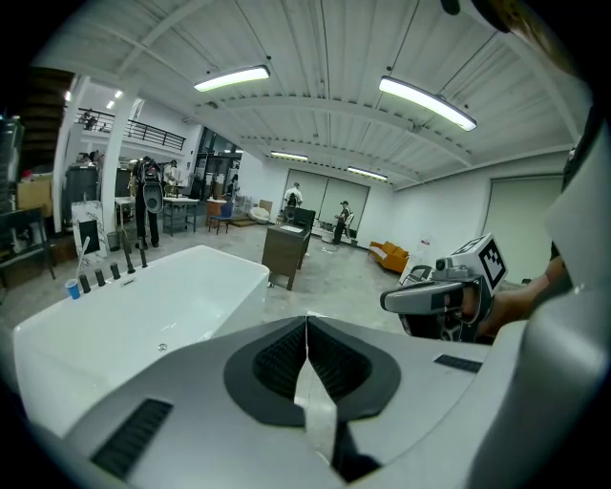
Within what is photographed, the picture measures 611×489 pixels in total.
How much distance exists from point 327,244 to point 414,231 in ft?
9.055

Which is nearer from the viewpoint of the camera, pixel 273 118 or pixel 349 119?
pixel 349 119

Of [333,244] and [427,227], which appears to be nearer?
[427,227]

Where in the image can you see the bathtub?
[134,310]

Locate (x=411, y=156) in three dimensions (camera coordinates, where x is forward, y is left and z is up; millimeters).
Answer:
(2501, -2435, 2062)

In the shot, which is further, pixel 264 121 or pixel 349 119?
pixel 264 121

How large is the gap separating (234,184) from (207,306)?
5.442 meters

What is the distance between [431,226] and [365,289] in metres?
2.288

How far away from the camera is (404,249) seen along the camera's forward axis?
3639 millimetres

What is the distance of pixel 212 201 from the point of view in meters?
3.440

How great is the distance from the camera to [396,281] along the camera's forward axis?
3.051 metres

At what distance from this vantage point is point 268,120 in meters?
2.606

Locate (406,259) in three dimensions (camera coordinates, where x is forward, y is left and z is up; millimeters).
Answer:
(3225, -2590, -306)

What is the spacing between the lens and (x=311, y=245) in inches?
170.93

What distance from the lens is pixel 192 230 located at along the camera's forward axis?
10.018 feet

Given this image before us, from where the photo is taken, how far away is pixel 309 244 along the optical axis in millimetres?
4362

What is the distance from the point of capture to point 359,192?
4826 millimetres

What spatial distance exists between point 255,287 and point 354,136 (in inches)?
136.69
